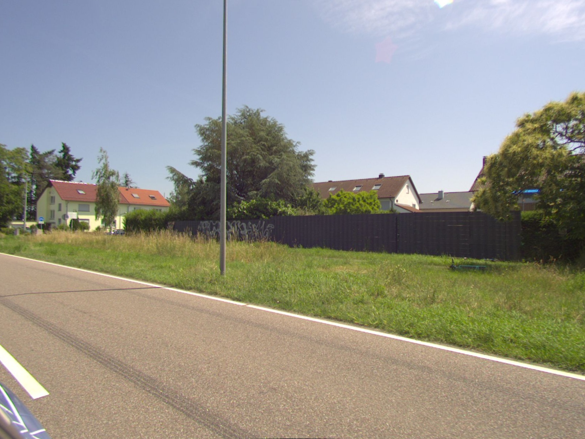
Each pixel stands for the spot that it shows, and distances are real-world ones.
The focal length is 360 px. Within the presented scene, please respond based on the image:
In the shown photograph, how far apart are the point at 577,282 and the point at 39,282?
12584 mm

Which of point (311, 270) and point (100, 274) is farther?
point (100, 274)

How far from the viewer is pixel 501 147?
11.3 metres

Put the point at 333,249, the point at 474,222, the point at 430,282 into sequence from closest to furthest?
the point at 430,282 → the point at 474,222 → the point at 333,249

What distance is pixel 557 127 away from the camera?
11.1m

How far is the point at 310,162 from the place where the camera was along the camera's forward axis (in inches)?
1337

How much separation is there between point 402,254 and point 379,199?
35.8 meters

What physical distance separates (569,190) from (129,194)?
82.2 m

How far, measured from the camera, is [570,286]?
7.05 metres

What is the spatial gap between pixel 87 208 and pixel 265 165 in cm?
5582

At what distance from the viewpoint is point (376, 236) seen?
19172 millimetres

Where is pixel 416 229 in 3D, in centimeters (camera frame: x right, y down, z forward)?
(605, 48, 1766)

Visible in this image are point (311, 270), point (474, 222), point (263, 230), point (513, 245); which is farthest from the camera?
point (263, 230)

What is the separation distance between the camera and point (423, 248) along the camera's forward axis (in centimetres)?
1734

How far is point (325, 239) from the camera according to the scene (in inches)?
839

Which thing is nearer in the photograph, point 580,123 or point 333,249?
point 580,123

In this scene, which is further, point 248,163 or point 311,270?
point 248,163

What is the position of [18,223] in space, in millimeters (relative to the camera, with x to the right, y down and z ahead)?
(-54598, 780, 73589)

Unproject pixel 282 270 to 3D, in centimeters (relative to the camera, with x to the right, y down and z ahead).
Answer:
(-29, 137, 1021)

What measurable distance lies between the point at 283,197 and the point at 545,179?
21.2 metres

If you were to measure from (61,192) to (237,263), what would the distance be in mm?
69365

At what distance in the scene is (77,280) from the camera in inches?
407

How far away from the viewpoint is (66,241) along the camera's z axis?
25822mm
